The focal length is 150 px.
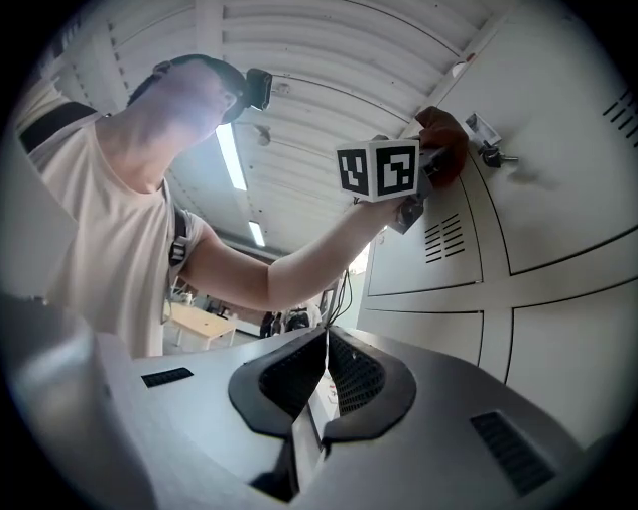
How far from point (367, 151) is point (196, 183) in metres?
3.89

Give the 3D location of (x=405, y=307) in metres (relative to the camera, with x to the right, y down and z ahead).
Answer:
(0.137, 0.085, 0.216)

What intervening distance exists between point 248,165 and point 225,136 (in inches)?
30.37

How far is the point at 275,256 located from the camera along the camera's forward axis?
474.6cm

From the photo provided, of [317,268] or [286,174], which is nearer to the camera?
[317,268]

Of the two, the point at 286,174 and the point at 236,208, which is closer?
the point at 286,174

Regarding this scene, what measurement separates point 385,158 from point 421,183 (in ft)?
0.24

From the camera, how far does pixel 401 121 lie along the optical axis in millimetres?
939

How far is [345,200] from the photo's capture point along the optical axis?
6.928ft

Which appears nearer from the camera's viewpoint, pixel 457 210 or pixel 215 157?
pixel 457 210

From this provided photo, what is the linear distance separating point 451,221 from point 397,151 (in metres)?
0.13

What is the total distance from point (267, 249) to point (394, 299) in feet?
15.86

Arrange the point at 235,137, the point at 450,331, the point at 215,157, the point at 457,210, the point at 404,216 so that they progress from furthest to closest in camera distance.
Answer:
the point at 215,157 → the point at 235,137 → the point at 404,216 → the point at 457,210 → the point at 450,331

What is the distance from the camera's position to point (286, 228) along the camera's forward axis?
3455 mm

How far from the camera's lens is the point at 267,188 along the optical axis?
2278mm

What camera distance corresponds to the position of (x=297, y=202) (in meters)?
2.45

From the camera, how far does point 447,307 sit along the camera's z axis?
0.14 m

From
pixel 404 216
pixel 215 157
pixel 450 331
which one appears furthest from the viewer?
pixel 215 157

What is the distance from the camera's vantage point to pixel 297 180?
198.5 cm

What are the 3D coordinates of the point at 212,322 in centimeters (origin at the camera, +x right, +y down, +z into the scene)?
(-154.6, 97.4, 185.1)

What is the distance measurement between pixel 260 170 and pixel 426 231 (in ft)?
7.54

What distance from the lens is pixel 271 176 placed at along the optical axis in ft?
6.59

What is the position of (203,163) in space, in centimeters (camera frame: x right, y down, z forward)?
(-196.4, -153.2, 198.0)
